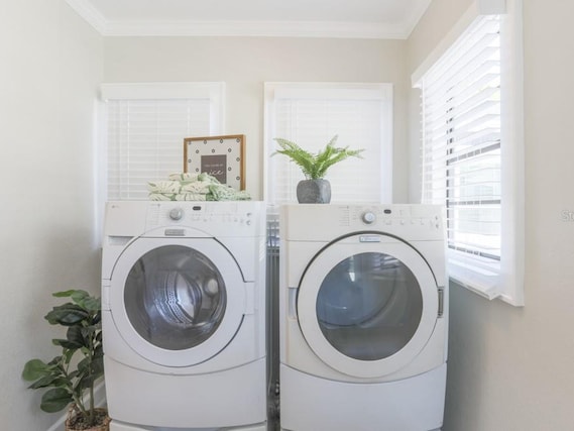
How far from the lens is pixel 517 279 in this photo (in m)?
0.98

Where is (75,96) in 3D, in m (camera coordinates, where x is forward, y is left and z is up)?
(1.85, 1.23, 0.69)

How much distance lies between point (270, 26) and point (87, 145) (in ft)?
4.58

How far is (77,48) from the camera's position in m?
1.86

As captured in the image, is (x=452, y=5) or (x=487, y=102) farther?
(x=452, y=5)

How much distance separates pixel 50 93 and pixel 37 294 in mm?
1026

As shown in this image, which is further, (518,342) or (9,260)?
(9,260)

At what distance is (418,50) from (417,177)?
2.51 ft

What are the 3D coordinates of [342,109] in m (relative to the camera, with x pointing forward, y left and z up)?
(2.05, -0.37, 0.71)

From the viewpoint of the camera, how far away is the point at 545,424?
0.90m

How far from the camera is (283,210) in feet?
4.10

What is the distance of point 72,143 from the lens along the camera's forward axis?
1830 mm

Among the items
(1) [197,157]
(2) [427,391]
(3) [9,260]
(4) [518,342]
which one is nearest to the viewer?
(4) [518,342]

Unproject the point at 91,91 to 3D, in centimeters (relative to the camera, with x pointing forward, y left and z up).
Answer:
(201, 123, 79)

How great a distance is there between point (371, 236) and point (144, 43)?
1.99 m

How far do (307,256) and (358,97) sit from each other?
131cm

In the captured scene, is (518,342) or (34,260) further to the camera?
(34,260)

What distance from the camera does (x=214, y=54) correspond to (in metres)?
2.08

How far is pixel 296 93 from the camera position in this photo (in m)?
2.02

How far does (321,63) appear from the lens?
6.75 feet

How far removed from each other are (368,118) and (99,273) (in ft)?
6.66

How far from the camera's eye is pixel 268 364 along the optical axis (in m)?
1.74

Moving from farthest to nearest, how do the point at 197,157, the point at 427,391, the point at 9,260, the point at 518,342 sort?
the point at 197,157 → the point at 9,260 → the point at 427,391 → the point at 518,342
